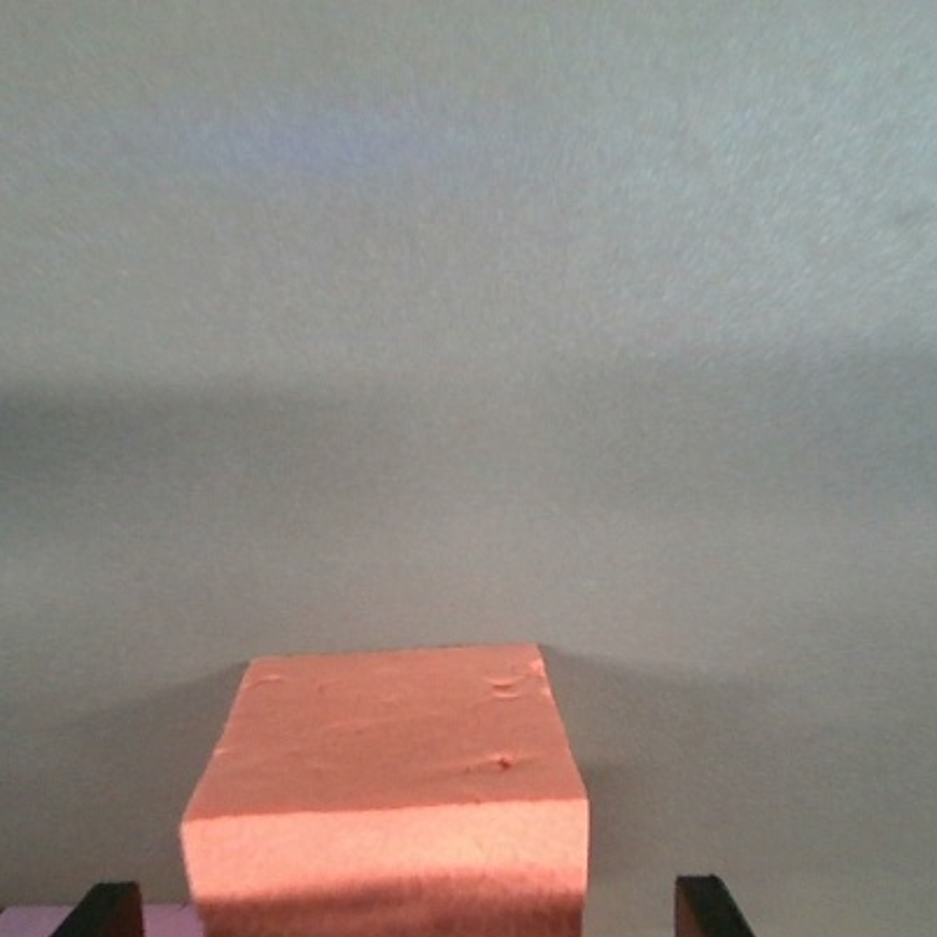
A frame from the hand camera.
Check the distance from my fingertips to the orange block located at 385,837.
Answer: Around 4.0cm to the orange block located at 385,837.
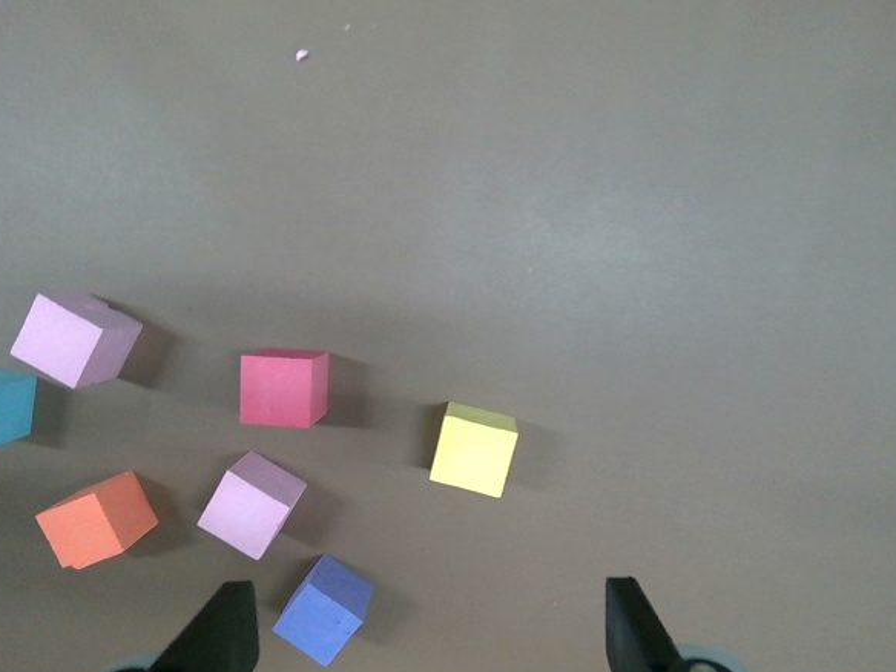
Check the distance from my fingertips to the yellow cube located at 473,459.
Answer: Around 34.1cm to the yellow cube located at 473,459.
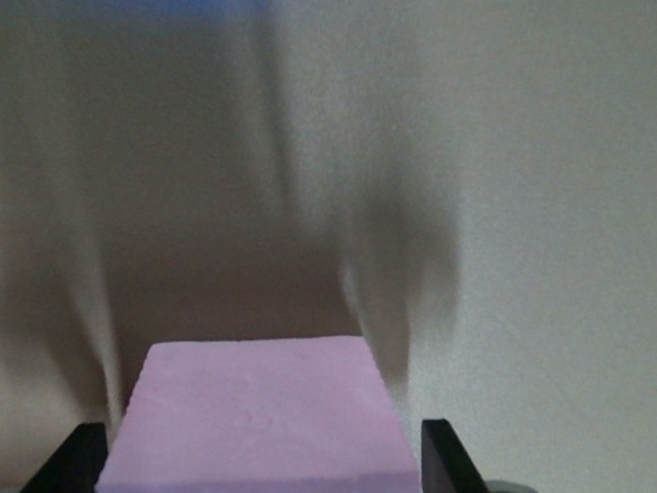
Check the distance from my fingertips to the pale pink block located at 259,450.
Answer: Around 5.2cm to the pale pink block located at 259,450.
